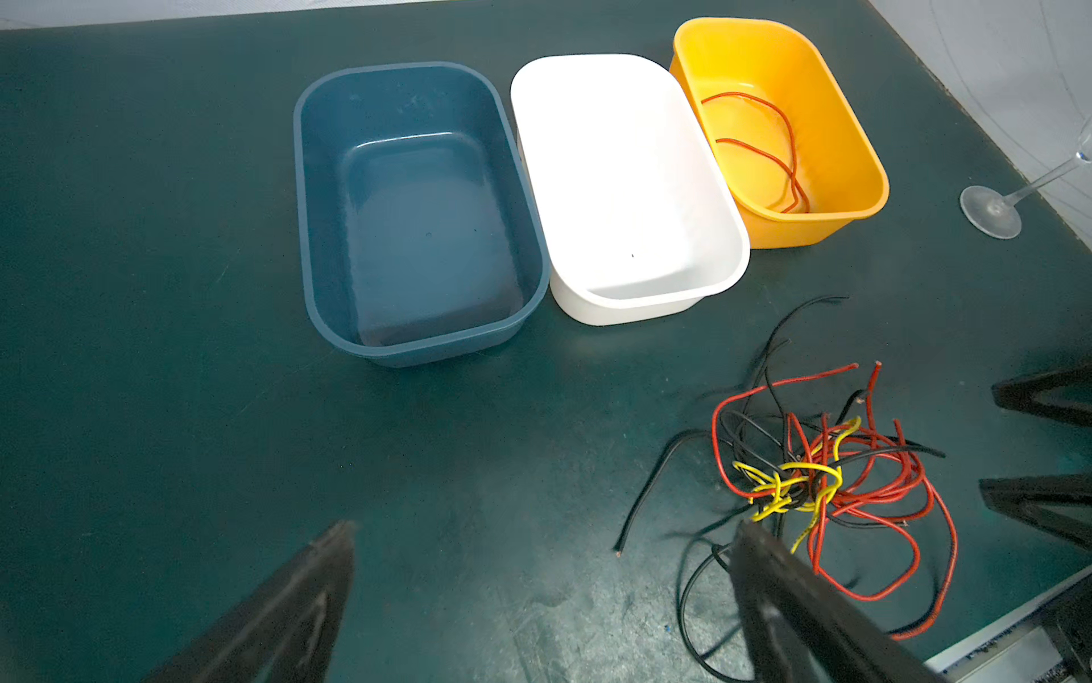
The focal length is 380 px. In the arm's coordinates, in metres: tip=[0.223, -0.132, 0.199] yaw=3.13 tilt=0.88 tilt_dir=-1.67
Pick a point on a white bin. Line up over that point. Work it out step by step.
White bin: at (642, 223)
Where the gripper would land: (504, 522)
Gap right in the picture: about 0.127 m
Gap up in the picture: about 0.246 m
Picture right, in the arm's axes = (cos(yaw), sin(yaw)) = (cos(3.13), sin(3.13)) = (-1.000, 0.012)
Picture up, in the arm's axes = (-sin(yaw), cos(yaw)) = (-0.012, -1.000)
Move = gap right * picture right + gap up * picture up = 0.127 * (-1.000, 0.012) + 0.246 * (-0.012, -1.000) = (-0.130, -0.244) m
New position = tip + move = (0.223, -0.132) + (-0.130, -0.244) = (0.093, -0.376) m
Distance to move = sqrt((-0.130)^2 + (-0.244)^2) = 0.276 m
Lined up already (within 0.02 m)? 0.276 >= 0.02, so no
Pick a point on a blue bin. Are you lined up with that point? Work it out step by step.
Blue bin: at (422, 245)
Where the gripper would land: (504, 522)
Gap right in the picture: about -0.078 m
Gap up in the picture: about 0.208 m
Picture right, in the arm's axes = (cos(yaw), sin(yaw)) = (cos(3.13), sin(3.13)) = (-1.000, 0.012)
Picture up, in the arm's axes = (-sin(yaw), cos(yaw)) = (-0.012, -1.000)
Move = gap right * picture right + gap up * picture up = -0.078 * (-1.000, 0.012) + 0.208 * (-0.012, -1.000) = (0.076, -0.209) m
New position = tip + move = (0.223, -0.132) + (0.076, -0.209) = (0.299, -0.341) m
Distance to move = sqrt(0.076^2 + (-0.209)^2) = 0.222 m
Lined up (within 0.02 m)? 0.222 >= 0.02, so no
